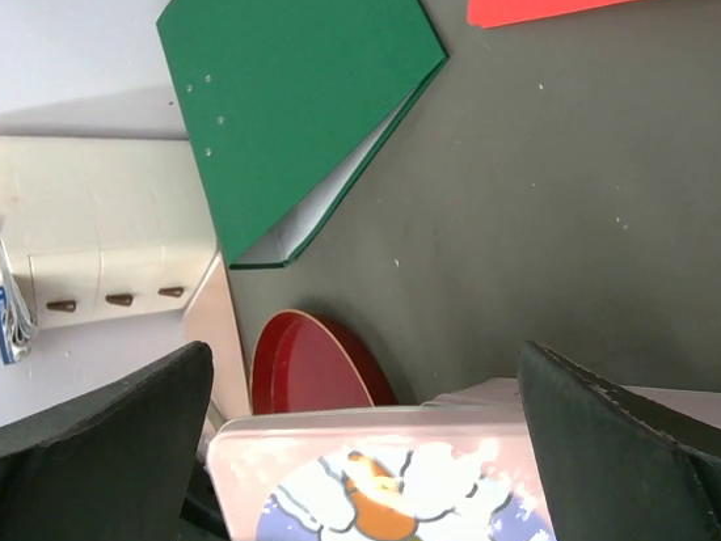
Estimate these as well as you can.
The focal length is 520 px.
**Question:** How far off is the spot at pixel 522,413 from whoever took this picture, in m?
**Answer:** 0.189m.

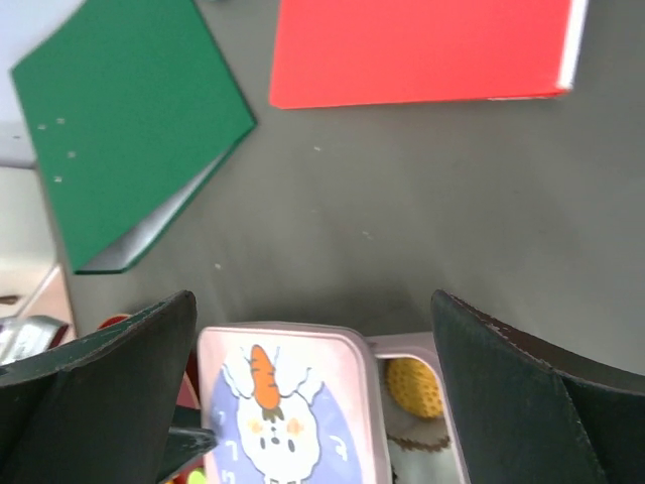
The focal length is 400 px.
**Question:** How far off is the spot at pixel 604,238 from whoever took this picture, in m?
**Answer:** 0.215m.

